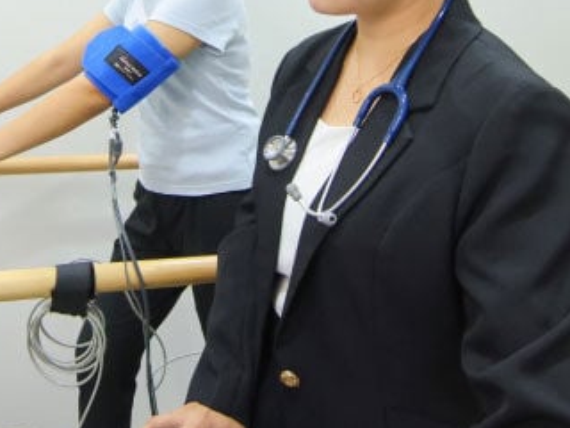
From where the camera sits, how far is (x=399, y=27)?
3.54 ft

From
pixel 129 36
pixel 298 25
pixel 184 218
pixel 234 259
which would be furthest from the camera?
pixel 298 25

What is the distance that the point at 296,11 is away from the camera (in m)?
2.91

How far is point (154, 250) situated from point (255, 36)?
2.90 feet

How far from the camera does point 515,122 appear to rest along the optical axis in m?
0.89

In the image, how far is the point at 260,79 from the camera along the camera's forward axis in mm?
2916

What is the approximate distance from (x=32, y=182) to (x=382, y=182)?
1.90 metres

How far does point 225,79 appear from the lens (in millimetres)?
2096

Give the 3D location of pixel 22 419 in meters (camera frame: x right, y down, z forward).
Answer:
(-0.75, 0.59, 2.82)

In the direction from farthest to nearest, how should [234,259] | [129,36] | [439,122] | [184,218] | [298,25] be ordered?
[298,25] > [184,218] > [129,36] > [234,259] > [439,122]

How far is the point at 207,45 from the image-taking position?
199 centimetres

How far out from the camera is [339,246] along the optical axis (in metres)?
1.02

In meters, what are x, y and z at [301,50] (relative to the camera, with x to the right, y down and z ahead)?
(0.02, -0.21, 1.26)

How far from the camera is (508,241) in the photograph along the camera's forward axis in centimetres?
88

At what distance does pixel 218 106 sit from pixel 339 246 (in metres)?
1.15

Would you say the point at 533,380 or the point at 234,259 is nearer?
the point at 533,380

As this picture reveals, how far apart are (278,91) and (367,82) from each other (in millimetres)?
174

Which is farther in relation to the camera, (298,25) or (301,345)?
(298,25)

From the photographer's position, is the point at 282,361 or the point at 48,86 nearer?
the point at 282,361

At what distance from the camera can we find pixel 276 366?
1.15 m

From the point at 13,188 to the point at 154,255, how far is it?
612 millimetres

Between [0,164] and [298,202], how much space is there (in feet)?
4.56

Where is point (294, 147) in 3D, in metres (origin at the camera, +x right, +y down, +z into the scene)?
(0.01, -0.08, 1.16)
